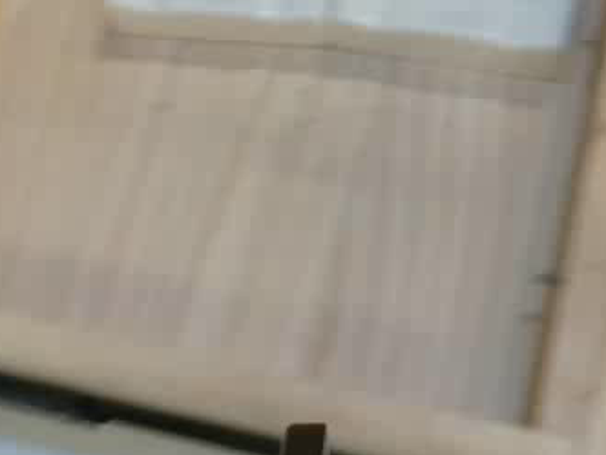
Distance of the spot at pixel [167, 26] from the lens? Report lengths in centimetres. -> Roughly 51.8 cm
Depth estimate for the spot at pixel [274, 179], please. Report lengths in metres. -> Roughly 0.491 m
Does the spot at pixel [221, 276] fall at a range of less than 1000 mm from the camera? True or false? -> True
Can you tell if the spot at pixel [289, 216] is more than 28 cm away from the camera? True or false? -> True
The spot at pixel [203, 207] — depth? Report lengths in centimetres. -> Roughly 49.3 cm
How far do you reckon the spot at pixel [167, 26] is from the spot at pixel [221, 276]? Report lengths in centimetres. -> Roughly 12.3 cm
